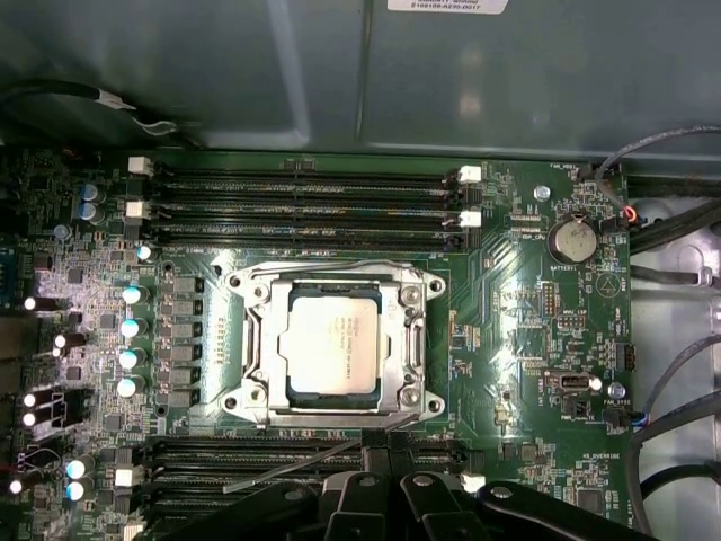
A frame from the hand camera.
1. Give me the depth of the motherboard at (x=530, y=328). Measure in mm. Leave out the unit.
212
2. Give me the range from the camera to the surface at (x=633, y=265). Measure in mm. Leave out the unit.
228
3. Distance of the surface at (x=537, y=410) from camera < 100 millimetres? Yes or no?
No.
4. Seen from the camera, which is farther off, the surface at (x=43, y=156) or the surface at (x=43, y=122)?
surface at (x=43, y=156)
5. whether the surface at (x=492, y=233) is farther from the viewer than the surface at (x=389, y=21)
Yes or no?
Yes.
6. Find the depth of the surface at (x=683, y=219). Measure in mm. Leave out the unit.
226
